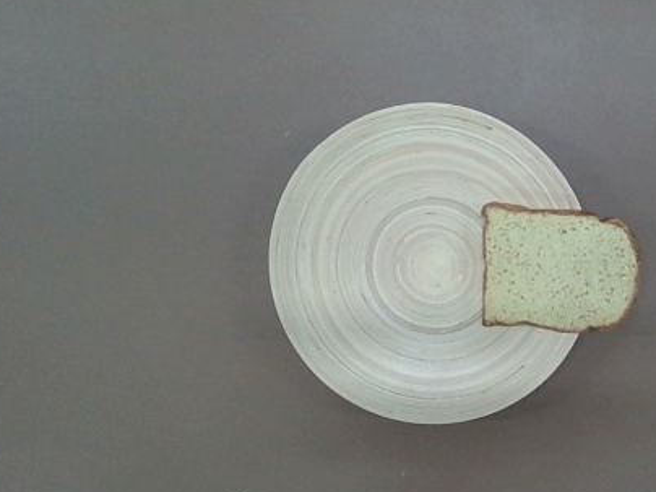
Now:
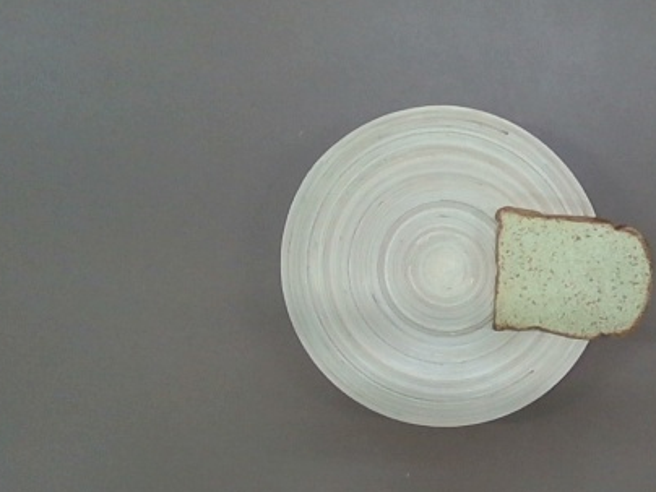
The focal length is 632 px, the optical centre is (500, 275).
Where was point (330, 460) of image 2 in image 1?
[324, 460]
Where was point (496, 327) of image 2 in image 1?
[485, 323]
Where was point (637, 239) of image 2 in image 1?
[623, 231]
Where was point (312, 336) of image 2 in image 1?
[302, 336]
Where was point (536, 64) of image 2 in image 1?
[519, 59]
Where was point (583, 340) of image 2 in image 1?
[573, 333]
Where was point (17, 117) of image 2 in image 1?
[6, 125]
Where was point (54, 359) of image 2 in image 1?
[48, 365]
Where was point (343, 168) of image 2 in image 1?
[329, 167]
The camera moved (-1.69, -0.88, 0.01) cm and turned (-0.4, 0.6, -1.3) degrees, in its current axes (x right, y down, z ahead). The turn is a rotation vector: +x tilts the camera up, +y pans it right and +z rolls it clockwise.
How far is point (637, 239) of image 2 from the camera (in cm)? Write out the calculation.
Same point in image 1: (623, 231)
Lens distortion: small
Without the rotation = (623, 231) rotated by (0.4, -0.6, 1.3) degrees = (617, 229)
Parallax in x = 617 − 637 = -20 px
Pixels from centre = 617 − 500 = 117 px
Depth = (focal length × move right − pixels from centre × move ahead) ÷ parallax = (632 × (-1.69) − 117 × 0.01) ÷ (-20) = (-1068.08 − 1.17) ÷ (-20) = -1069.25 ÷ (-20) = 53.5 cm
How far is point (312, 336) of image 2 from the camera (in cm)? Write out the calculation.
Same point in image 1: (302, 336)
Lens distortion: small
Without the rotation = (302, 336) rotated by (0.4, -0.6, 1.3) degrees = (294, 327)
Parallax in x = 294 − 312 = -18 px
Pixels from centre = 294 − 500 = -206 px
Depth = (focal length × move right − pixels from centre × move ahead) ÷ parallax = (632 × (-1.69) − (-206) × 0.01) ÷ (-18) = (-1068.08 − (-2.06)) ÷ (-18) = -1066.02 ÷ (-18) = 59.2 cm
